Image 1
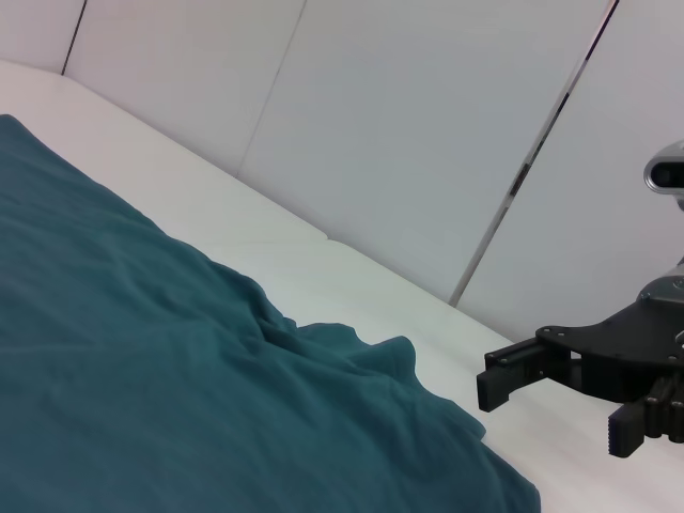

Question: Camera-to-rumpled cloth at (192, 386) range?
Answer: 39.3 centimeters.

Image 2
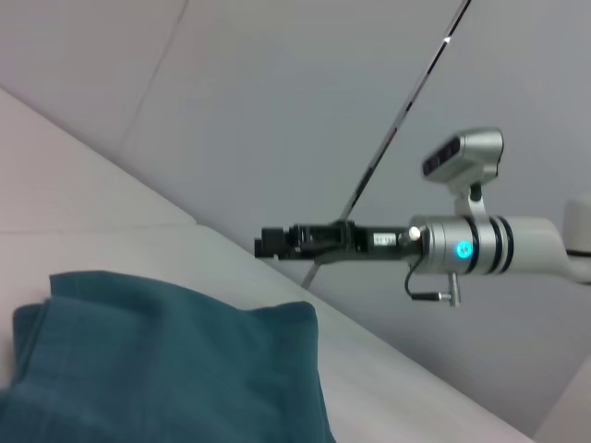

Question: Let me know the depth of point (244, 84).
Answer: 86.4 centimeters.

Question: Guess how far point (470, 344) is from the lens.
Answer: 78.9 centimeters.

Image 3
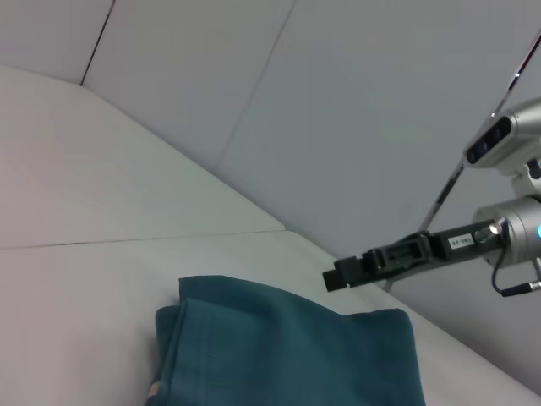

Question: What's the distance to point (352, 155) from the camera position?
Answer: 85.6 centimeters.

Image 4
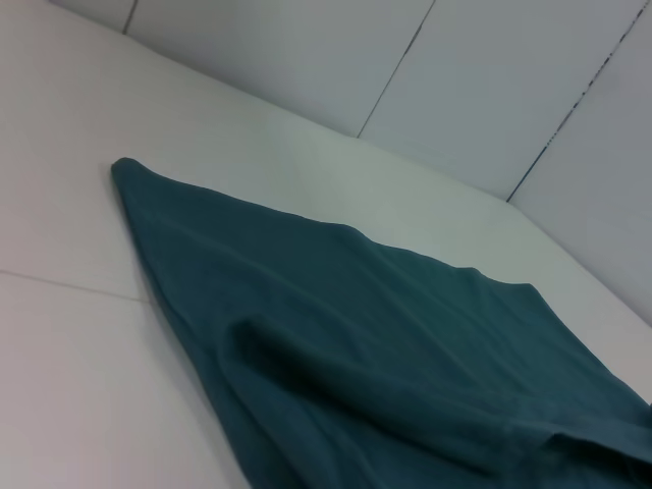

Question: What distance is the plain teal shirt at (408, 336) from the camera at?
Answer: 49.0 centimeters.

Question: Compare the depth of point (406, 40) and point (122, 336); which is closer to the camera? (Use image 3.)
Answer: Point (122, 336).

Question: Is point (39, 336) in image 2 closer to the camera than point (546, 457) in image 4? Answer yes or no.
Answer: Yes.

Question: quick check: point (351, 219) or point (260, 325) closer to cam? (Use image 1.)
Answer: Point (260, 325).

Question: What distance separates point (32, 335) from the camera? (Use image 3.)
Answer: 34.0 centimeters.

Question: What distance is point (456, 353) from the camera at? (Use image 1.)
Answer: 68.7 centimeters.

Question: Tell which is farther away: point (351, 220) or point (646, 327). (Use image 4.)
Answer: Point (646, 327).

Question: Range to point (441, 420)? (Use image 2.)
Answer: 64.6 centimeters.

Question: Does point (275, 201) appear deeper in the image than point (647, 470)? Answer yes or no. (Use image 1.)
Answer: Yes.

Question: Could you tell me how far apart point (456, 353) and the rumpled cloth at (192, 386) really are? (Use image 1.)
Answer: 36.4 centimeters.

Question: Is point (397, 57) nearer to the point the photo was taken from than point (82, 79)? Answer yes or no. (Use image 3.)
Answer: Yes.

